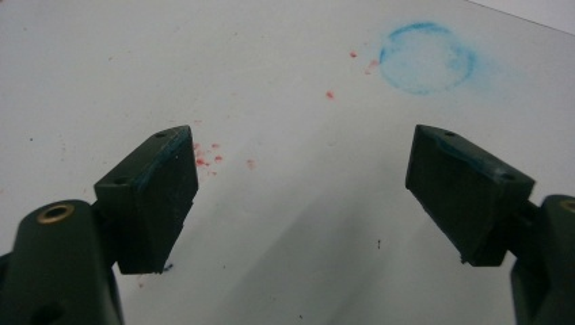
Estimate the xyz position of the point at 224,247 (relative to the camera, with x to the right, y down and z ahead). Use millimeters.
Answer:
(-29, 38, 133)

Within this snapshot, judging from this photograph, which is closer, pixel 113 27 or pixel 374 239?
pixel 374 239

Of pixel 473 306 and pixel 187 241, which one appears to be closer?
pixel 473 306

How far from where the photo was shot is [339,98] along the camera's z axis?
0.15 m

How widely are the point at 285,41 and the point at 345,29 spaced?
0.04m

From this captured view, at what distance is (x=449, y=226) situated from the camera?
3.39 inches

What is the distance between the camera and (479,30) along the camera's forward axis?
15.4 centimetres

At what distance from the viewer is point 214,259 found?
0.13 meters

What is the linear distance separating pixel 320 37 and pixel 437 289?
5.70 inches

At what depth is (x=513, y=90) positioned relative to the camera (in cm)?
13.5

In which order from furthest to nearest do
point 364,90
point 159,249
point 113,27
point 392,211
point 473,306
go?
point 113,27, point 364,90, point 392,211, point 473,306, point 159,249

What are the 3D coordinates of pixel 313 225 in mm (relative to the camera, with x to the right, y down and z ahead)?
(11, 27, 129)

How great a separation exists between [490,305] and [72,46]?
0.31 meters

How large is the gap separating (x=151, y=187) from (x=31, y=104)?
0.679 feet

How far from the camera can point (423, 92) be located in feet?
0.48

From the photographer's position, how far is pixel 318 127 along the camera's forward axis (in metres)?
0.15

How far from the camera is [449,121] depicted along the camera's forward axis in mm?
136

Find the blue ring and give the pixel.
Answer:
(426, 57)
